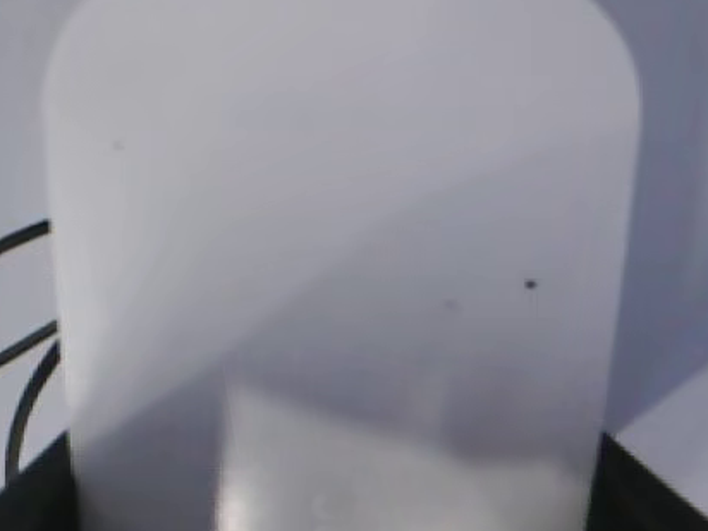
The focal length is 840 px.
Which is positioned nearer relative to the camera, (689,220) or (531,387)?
(531,387)

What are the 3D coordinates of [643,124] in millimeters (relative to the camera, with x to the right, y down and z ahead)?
(42, -20, 124)

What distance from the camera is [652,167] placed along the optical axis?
12.6cm

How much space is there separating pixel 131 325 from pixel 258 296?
0.55 inches

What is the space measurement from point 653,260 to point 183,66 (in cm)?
8.2

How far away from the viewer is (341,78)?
3.29 inches

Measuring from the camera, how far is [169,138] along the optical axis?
83 mm

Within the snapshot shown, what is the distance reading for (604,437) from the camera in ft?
0.349

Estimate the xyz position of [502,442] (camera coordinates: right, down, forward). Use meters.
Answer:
(0.017, 0.020, 0.094)

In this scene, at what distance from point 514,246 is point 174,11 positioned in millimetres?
41

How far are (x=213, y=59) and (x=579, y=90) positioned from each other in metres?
0.037

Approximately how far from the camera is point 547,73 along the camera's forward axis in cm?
8.5

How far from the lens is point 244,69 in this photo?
0.271ft

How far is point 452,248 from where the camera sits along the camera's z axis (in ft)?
0.287

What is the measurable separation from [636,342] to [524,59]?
68 millimetres

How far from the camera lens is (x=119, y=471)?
0.308 feet

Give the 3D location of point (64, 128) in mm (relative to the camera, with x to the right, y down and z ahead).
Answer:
(-28, -13, 83)

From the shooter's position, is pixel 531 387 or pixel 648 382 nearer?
pixel 531 387

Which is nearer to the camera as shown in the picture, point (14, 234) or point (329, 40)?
point (329, 40)

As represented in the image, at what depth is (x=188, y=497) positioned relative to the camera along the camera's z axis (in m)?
0.094

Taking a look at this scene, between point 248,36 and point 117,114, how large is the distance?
0.048ft
